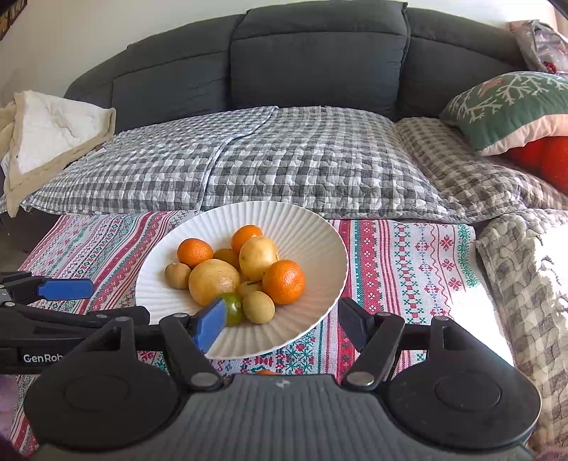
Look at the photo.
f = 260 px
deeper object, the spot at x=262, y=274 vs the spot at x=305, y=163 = spot at x=305, y=163
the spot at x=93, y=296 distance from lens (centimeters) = 26.5
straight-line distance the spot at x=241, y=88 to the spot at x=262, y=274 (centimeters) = 76.9
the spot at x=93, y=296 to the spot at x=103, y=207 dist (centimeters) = 24.7
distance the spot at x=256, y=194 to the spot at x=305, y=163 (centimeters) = 8.5
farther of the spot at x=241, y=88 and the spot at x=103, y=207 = spot at x=241, y=88
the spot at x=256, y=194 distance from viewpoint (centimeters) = 37.4
